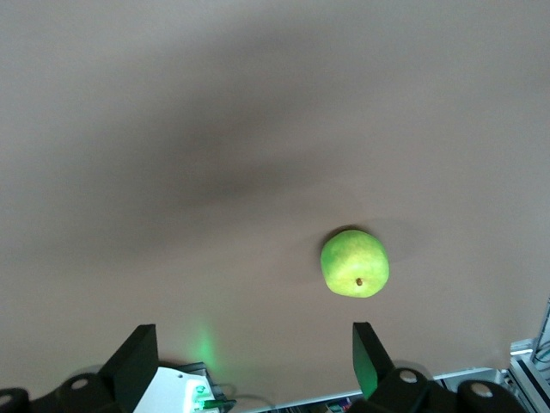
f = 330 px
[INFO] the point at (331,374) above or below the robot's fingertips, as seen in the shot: below
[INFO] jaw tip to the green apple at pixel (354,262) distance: 23.1cm
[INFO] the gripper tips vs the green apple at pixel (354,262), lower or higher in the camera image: lower
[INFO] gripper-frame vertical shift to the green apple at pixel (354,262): 2.6cm down
